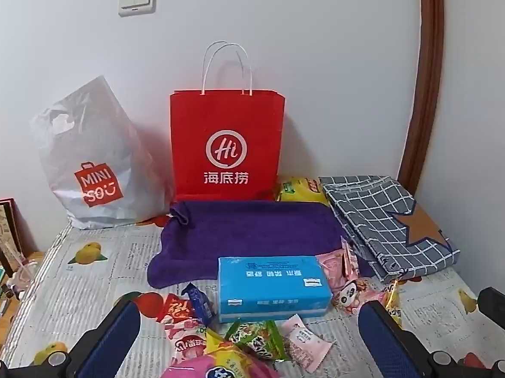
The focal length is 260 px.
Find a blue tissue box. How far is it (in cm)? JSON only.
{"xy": [258, 288], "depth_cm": 34.5}
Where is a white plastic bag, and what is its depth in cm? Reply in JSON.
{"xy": [98, 170], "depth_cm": 44.9}
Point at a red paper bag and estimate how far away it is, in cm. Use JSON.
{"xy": [224, 133], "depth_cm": 50.7}
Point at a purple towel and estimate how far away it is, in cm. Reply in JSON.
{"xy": [203, 232], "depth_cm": 53.6}
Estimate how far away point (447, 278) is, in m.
0.453
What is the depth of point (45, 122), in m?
0.345
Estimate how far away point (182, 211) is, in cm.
54.4
